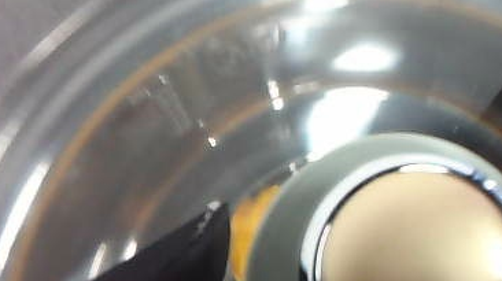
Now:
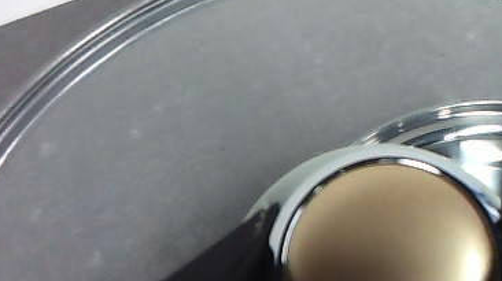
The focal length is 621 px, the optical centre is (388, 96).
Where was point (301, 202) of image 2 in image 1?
moved
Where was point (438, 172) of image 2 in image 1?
moved
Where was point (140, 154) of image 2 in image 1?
out of view
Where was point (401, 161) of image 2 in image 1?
moved
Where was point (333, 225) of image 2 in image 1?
moved
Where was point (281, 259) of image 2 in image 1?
on the gripper
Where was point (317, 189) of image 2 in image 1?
moved
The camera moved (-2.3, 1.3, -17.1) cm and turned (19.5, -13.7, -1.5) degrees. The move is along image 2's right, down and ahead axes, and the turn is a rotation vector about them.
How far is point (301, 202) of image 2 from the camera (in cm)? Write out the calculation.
In image 1: it moved, so can't triangulate
Depth by eye ≈ 11.2 cm
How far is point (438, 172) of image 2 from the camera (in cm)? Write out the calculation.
In image 1: it moved, so can't triangulate
Depth by eye ≈ 11.5 cm
